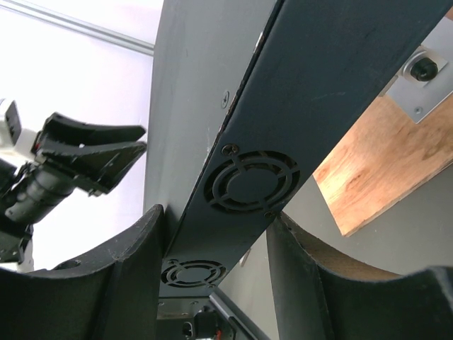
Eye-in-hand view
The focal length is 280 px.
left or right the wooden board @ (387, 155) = right
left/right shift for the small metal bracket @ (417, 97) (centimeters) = right 23.9
